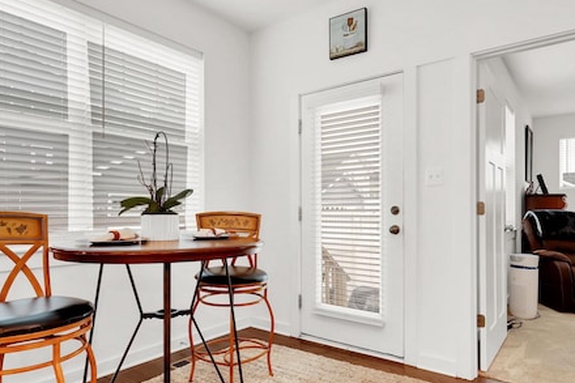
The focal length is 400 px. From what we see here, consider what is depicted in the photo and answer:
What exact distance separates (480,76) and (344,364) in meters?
2.09

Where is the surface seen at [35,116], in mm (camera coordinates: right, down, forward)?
(-1442, -424, 2331)

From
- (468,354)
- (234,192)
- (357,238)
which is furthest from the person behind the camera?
(234,192)

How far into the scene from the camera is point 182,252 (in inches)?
59.3

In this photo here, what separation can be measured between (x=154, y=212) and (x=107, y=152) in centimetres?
95

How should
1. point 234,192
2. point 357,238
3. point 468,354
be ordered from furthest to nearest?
point 234,192, point 357,238, point 468,354

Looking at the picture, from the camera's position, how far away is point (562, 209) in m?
5.19

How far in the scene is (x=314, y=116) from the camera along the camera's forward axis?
3.23 m

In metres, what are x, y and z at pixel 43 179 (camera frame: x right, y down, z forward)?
(-1.42, -0.06, 2.35)

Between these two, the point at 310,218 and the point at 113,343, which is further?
the point at 310,218

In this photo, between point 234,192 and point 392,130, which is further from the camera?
point 234,192

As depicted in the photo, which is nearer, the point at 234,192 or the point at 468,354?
the point at 468,354

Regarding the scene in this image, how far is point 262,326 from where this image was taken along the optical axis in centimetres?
347

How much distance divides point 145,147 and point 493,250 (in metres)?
2.59

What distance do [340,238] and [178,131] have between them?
59.6 inches

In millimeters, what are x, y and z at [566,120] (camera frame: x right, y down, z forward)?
(4479, -1126, 6282)

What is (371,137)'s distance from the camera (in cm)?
291

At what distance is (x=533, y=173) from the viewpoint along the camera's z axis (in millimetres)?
6407

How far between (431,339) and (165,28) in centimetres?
290

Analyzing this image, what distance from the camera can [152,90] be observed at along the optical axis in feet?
9.76

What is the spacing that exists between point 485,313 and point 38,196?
9.23ft

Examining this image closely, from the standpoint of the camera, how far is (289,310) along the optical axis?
3303 millimetres

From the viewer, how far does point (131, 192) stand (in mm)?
2786
